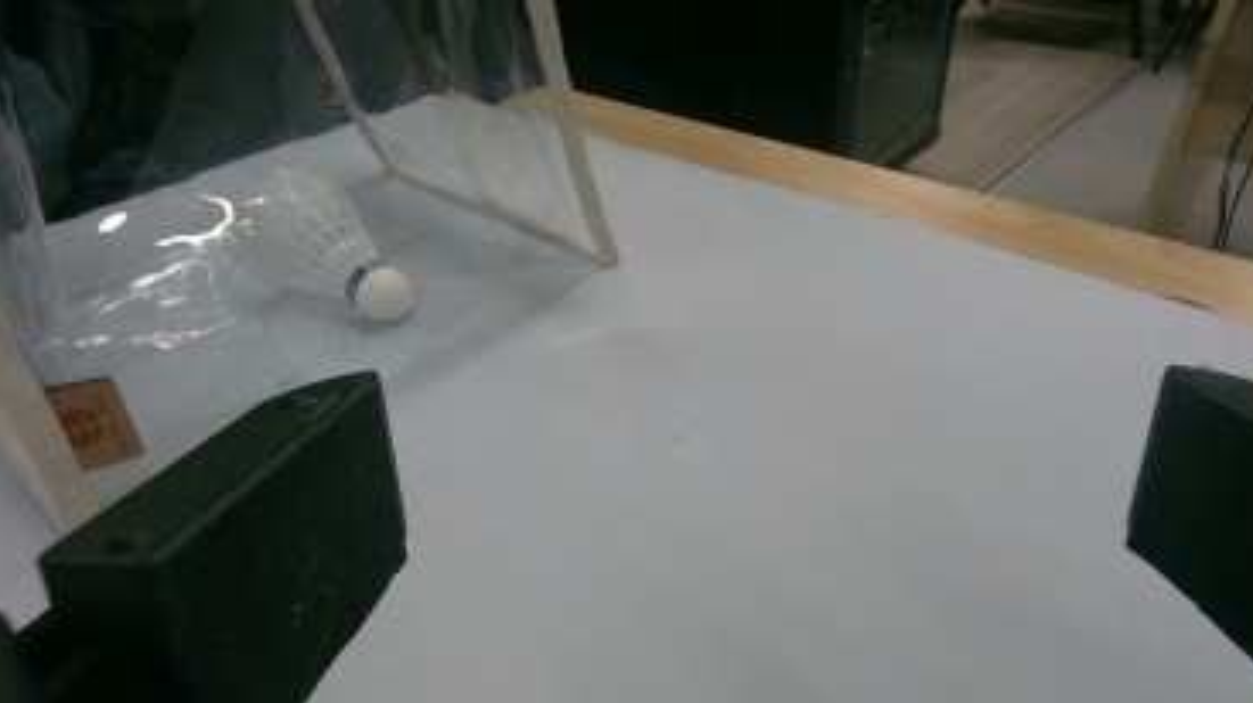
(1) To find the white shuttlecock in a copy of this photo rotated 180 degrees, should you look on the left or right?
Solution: Right.
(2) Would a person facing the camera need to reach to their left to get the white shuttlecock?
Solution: No.
